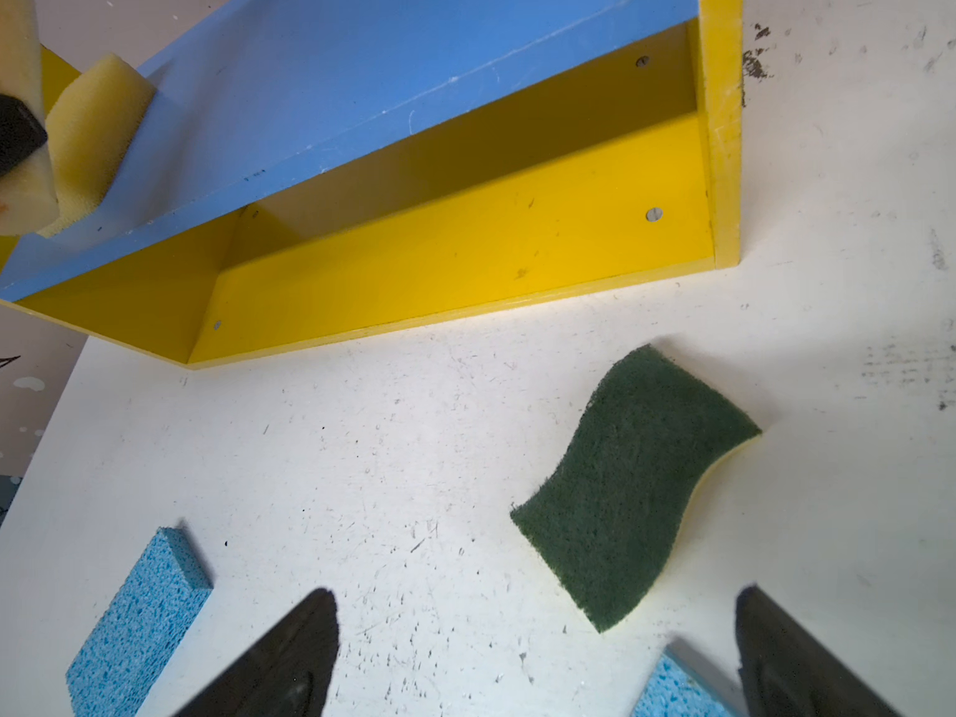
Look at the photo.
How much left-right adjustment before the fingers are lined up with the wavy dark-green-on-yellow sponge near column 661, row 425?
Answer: The side-to-side move that centers the gripper on the wavy dark-green-on-yellow sponge near column 661, row 425 is 2.3 inches to the right.
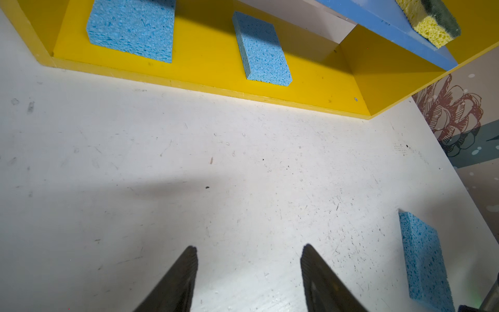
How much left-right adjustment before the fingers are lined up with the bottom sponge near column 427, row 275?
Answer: The side-to-side move that centers the gripper on the bottom sponge near column 427, row 275 is 10.3 inches to the right.
